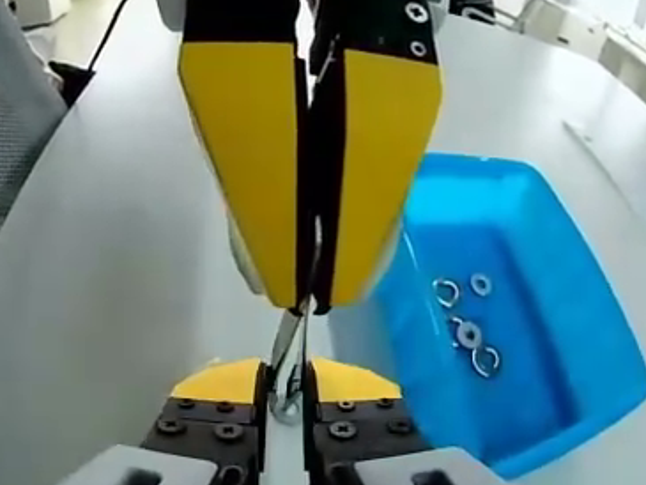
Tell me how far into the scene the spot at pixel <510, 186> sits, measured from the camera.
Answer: 0.225 m.
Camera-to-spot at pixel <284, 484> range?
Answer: 0.132 m.
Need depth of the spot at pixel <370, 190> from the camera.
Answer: 0.065 m.
